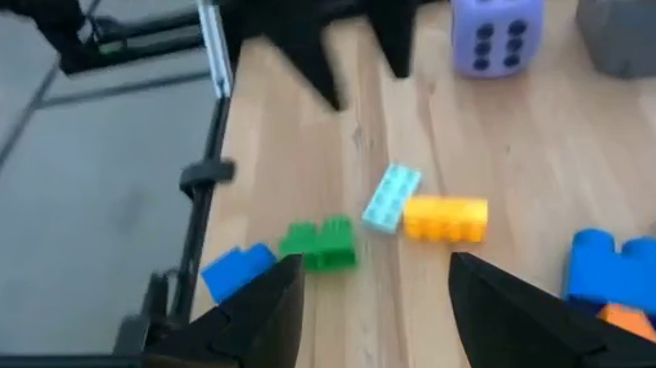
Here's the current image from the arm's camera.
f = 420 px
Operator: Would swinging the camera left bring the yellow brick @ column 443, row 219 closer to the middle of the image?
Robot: no
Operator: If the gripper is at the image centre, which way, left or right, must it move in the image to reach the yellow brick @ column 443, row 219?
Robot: right
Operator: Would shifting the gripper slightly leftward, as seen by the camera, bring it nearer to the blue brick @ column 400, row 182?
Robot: no
